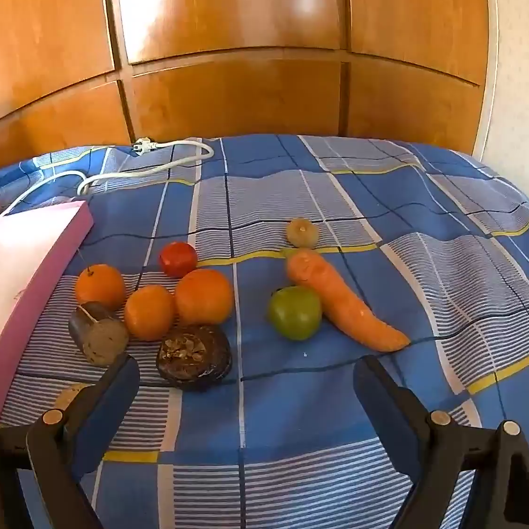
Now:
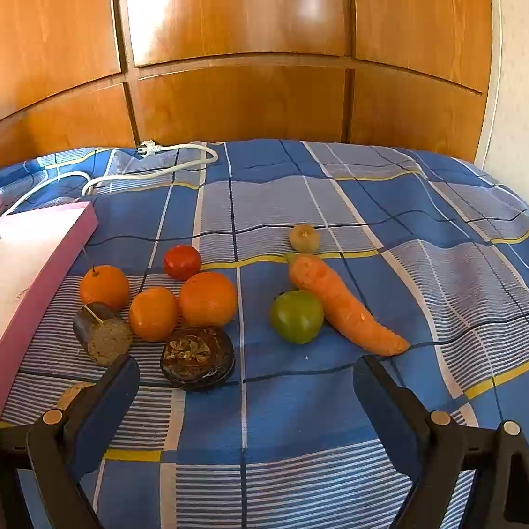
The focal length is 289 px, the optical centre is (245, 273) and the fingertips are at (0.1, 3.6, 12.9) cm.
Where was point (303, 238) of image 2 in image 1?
[300, 233]
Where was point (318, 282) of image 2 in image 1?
[316, 278]
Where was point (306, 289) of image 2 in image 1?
[304, 285]
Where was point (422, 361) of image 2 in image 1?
[423, 357]
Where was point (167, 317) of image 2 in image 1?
[162, 316]
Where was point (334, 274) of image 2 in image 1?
[332, 269]
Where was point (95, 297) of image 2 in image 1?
[90, 297]
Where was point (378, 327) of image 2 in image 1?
[378, 322]
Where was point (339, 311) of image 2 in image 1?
[337, 306]
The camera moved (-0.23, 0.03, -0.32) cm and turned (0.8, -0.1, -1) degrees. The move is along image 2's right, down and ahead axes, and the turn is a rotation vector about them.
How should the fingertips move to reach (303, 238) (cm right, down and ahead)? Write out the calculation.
In image 1: (300, 233)
Lens distortion: small
With the camera's turn undone = (300, 233) rotated by (-0.8, 0.1, 1) degrees = (301, 238)
Disparity in x = 301 - 303 = -2 px, too small to triangulate
Estimated depth ≈ 24.1 cm
Right of the camera = (x - centre x) * depth / focal length = (303 - 245) * 24.1 / 289 = 4.8 cm
Down from the camera = (y - centre y) * depth / focal length = (238 - 273) * 24.1 / 289 = -2.9 cm
Offset = (right, down, depth) - fingertips = (4.8, -2.9, 24.1) - (0.1, 3.6, 12.9) = (4.7, -6.5, 11.2) cm
Would the fingertips close on that exact spot? no
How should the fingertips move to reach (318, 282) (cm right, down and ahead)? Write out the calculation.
In image 1: (316, 278)
Lens distortion: small
With the camera's turn undone = (316, 278) rotated by (-0.8, 0.1, 1) degrees = (316, 283)
Disparity in x = 316 - 318 = -2 px, too small to triangulate
Estimated depth ≈ 19.1 cm
Right of the camera ≈ 5.0 cm
Down from the camera ≈ 0.6 cm
Offset = (right, down, depth) - fingertips = (5.0, 0.6, 19.1) - (0.1, 3.6, 12.9) = (4.9, -3.0, 6.2) cm
Would the fingertips close on that exact spot? no
